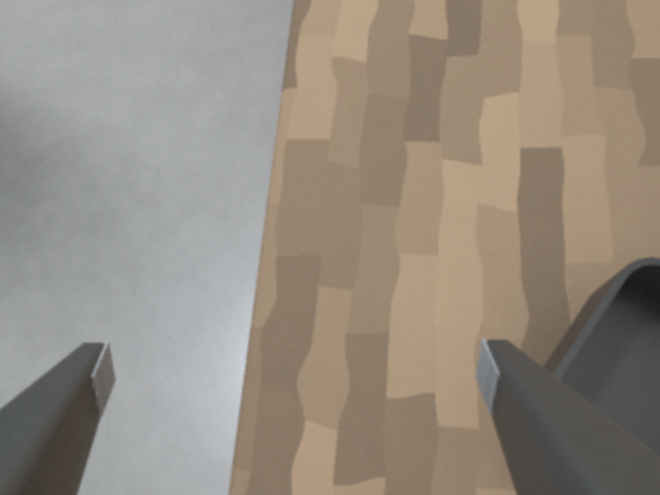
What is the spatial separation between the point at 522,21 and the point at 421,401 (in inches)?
8.94

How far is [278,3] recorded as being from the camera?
1.382m

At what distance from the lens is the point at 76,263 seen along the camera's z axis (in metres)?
1.182

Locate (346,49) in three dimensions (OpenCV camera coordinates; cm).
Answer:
(0.9, -11.6, 37.2)

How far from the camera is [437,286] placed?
0.319 meters

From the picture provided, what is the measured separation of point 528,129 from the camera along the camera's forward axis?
1.145 ft

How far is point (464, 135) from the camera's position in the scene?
1.145 feet

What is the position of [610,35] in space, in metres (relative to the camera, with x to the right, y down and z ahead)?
(0.158, -0.120, 0.369)

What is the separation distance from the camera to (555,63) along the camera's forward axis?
14.30 inches

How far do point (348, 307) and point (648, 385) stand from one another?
14.2 centimetres

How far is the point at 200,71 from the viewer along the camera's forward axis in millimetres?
1327

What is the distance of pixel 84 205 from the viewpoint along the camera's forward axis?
1.225 m

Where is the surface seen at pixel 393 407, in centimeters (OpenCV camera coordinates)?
(3.0, 7.6, 29.9)

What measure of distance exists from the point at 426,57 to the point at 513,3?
0.063m

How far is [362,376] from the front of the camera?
0.304 metres

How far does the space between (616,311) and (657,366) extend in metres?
0.030

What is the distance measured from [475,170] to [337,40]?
114mm
